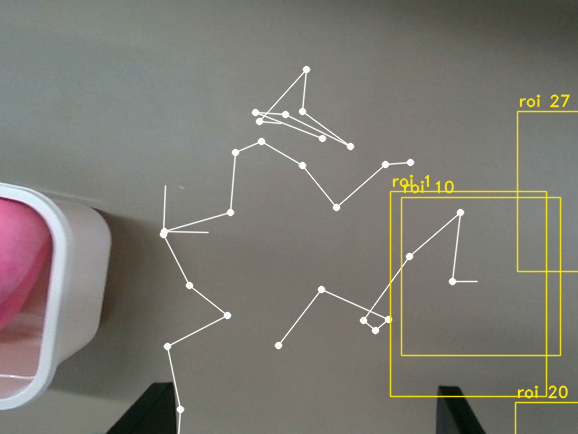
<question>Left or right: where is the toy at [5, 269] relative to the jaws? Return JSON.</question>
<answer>{"answer": "left"}</answer>
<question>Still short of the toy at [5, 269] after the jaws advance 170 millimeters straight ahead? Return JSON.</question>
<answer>{"answer": true}</answer>
